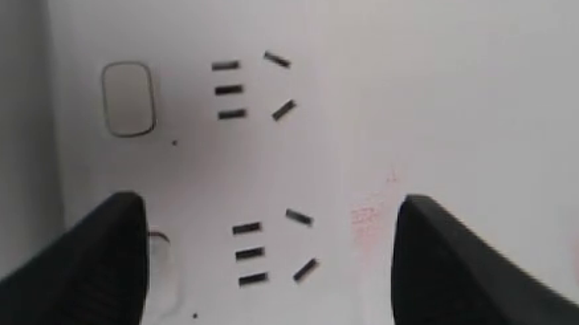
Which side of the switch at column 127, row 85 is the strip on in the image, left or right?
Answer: Right
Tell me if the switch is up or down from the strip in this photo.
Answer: Up
